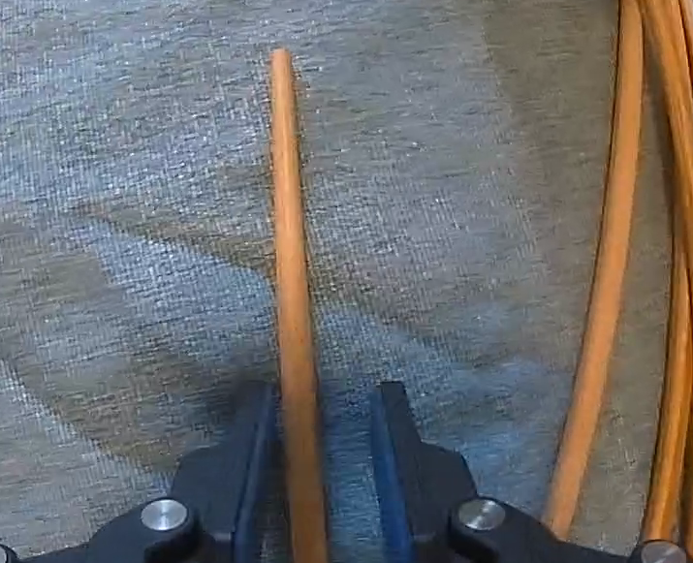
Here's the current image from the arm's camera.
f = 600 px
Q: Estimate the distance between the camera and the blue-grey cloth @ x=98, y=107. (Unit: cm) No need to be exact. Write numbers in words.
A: Thirteen centimetres
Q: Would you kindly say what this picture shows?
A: It shows a dark gripper with its jaws on either side of a thin, orange-brown stick, with more sticks to the right and a blue-grey cloth behind them.
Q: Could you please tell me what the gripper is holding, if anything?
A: Nothing appears to be gripped; its jaws are open.
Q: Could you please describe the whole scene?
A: Several slender, orange-brown sticks that look wooden are seen against a woven, blue-grey cloth. One stands apart between the open dark jaws of a gripper, while the others are on the right side and look slightly curved. Shadows fall across the cloth.
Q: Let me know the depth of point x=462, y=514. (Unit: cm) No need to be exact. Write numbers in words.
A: Eight centimetres
